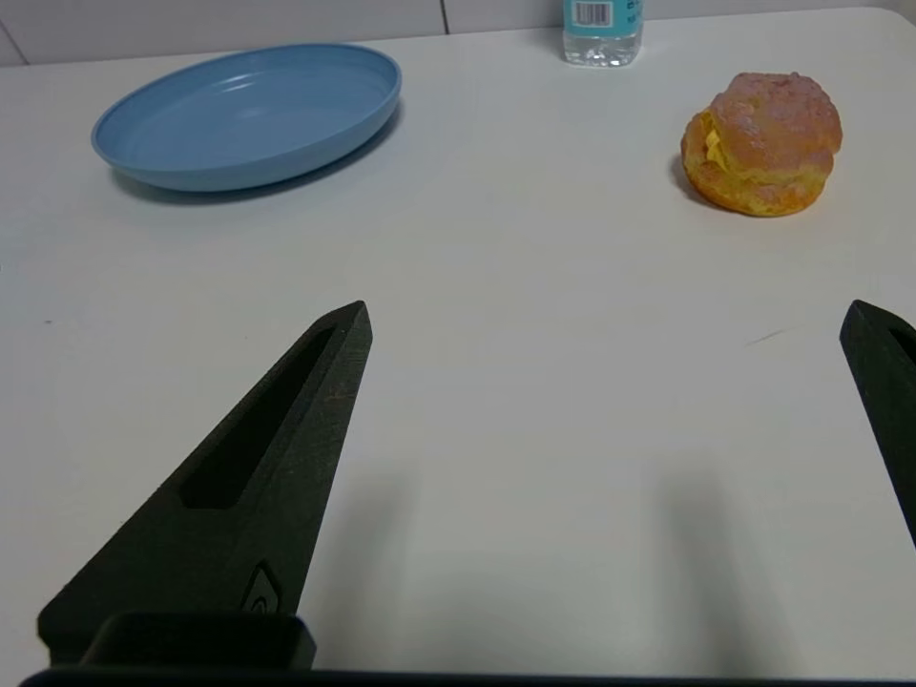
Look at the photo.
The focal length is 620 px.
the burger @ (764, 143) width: 7.8 cm
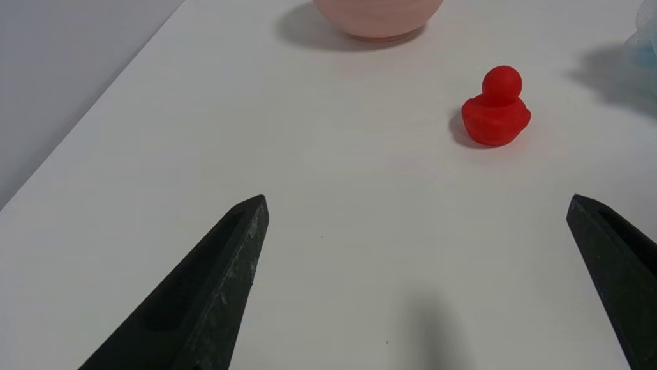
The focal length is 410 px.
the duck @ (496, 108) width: 4.7 cm
